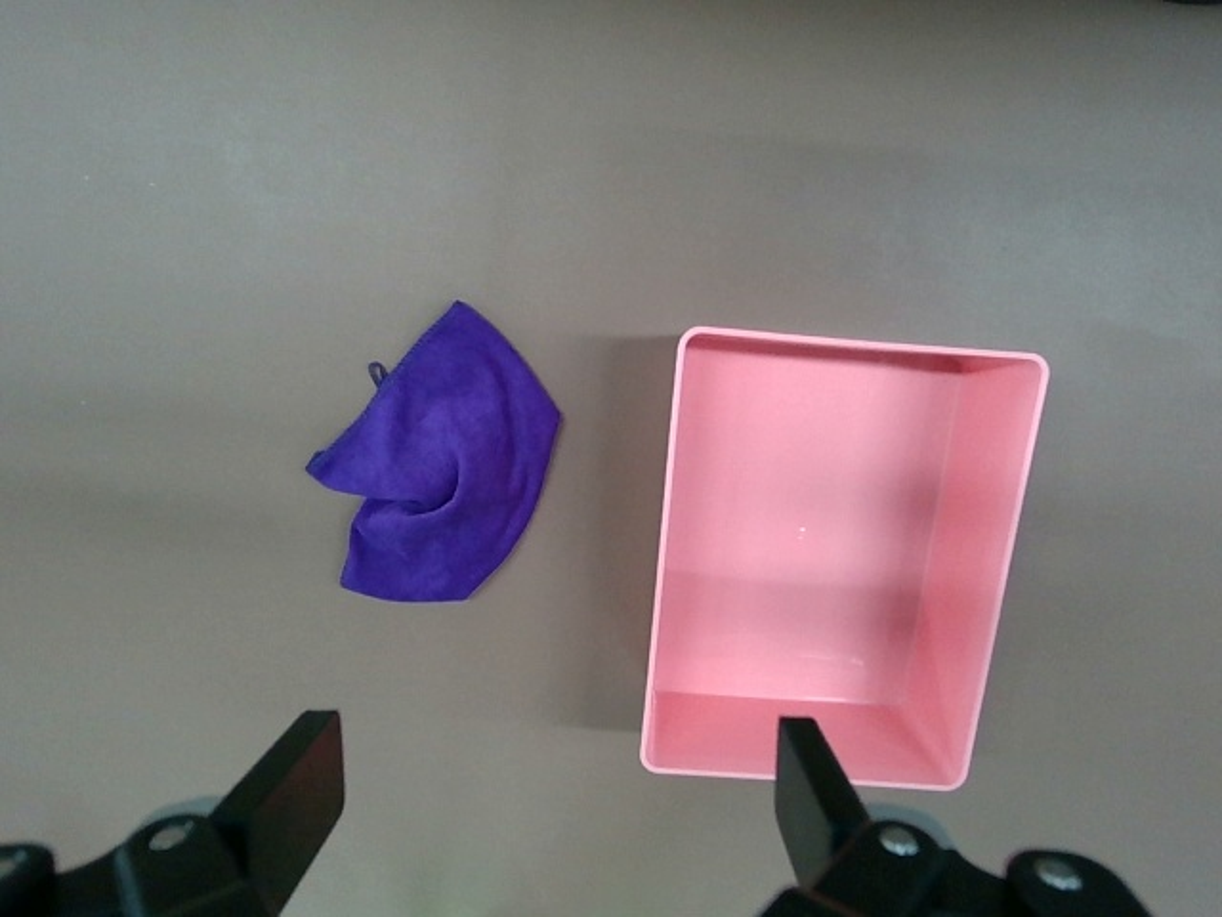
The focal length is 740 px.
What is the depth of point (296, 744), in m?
0.132
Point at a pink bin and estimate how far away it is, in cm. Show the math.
Position in the image: (821, 535)
Opposite edges: (661, 546), (1005, 577)
Apparent size = sqrt((1005 - 661)^2 + (577 - 546)^2) = 345 px
Actual size: about 25.1 cm
Depth = focal length * actual size / apparent size = 740 * 25.1 / 345 = 53.8 cm
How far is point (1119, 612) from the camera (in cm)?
61.3
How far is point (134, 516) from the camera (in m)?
0.599
